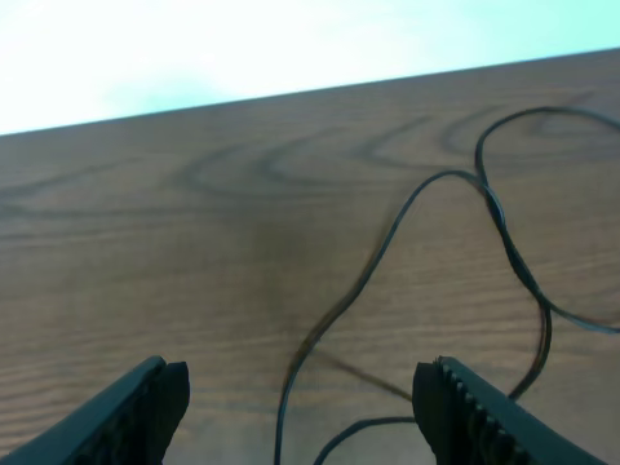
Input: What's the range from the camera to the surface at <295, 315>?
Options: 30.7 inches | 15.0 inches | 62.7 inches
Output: 15.0 inches
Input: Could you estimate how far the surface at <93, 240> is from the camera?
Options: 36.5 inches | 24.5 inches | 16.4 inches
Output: 16.4 inches
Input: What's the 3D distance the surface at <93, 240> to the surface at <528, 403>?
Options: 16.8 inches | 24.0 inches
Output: 16.8 inches
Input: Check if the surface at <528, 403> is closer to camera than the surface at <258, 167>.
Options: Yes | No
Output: Yes
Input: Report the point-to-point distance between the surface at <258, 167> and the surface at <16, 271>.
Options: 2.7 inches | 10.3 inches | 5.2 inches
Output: 10.3 inches
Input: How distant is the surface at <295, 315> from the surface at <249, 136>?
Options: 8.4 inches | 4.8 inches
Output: 8.4 inches
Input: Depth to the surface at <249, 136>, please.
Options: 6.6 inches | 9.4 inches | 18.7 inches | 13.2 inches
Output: 18.7 inches
